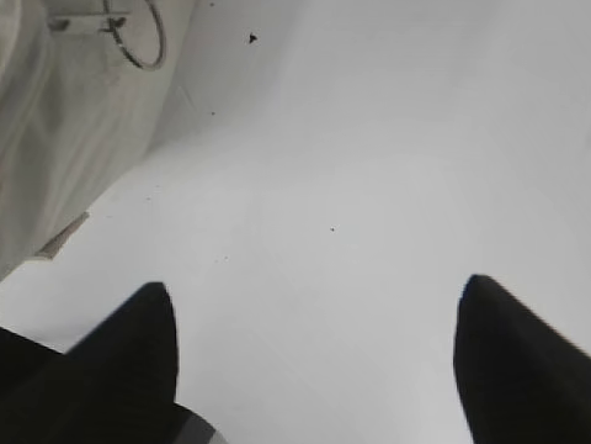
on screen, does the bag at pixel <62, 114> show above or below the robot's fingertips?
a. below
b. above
b
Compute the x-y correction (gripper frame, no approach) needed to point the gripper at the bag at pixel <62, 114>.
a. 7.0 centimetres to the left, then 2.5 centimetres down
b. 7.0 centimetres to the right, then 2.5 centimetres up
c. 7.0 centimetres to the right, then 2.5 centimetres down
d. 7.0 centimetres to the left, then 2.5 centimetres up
d
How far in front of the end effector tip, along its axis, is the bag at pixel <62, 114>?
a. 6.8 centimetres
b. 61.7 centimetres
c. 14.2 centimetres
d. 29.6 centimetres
a
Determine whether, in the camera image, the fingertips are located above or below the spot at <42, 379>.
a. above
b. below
a
